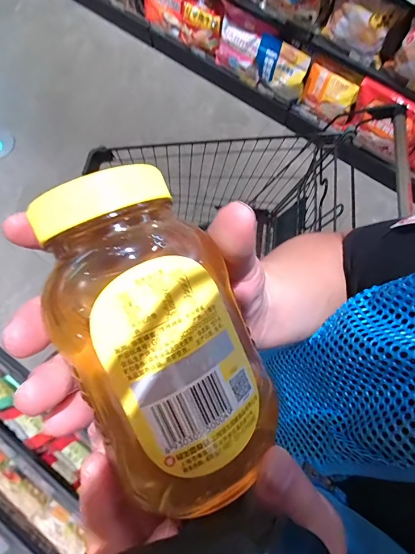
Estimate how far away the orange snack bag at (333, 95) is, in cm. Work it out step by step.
Edges: (304, 83), (351, 108)
Actual size ≈ 22.3 cm
Size in pixels = √((351 - 304)² + (108 - 83)²) = 53 px
Focal length ≈ 340 px
Depth = focal length × actual size / size in pixels = 340 × 22.3 / 53 = 143.1 cm
